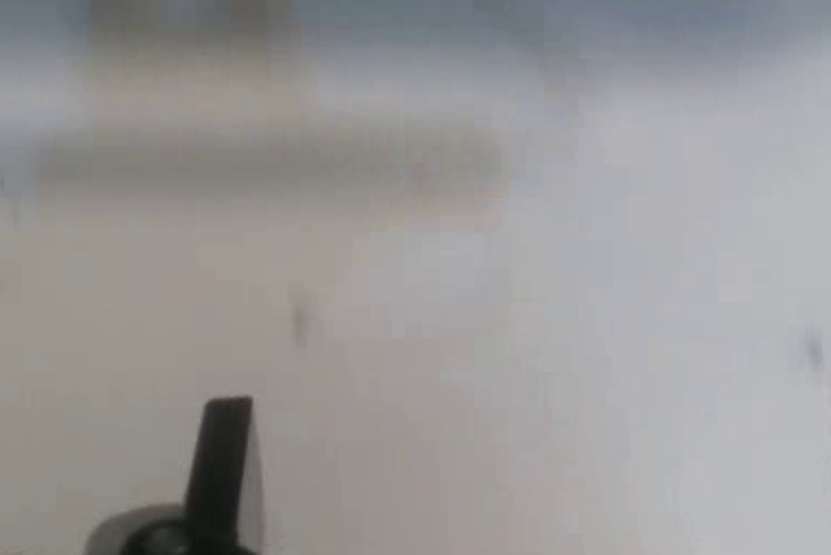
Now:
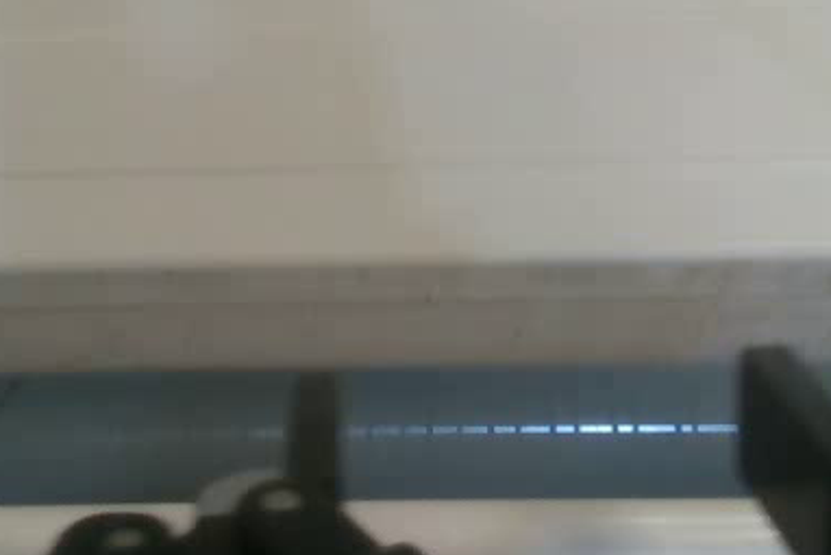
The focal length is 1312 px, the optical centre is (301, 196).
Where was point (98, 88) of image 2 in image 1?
out of view
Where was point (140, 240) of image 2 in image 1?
out of view
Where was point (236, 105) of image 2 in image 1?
out of view
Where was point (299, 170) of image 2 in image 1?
out of view
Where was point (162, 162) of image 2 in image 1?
out of view
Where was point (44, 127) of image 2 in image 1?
out of view
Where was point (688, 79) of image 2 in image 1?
out of view
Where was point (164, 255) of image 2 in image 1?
out of view
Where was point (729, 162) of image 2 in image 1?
out of view
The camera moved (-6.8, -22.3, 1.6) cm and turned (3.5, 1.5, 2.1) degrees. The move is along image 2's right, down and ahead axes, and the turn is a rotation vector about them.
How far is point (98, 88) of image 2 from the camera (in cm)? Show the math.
In image 1: out of view, so can't triangulate
Depth ~ 27.2 cm
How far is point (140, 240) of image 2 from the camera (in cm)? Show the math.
In image 1: out of view, so can't triangulate
Depth ~ 25.7 cm
